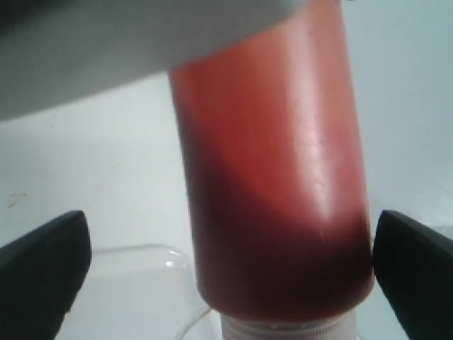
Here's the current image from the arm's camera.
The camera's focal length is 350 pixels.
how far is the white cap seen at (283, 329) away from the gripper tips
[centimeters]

around 3.0 centimeters

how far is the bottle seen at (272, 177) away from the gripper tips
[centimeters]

around 4.1 centimeters

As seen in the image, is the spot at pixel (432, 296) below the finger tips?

yes

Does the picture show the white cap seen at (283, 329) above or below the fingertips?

below

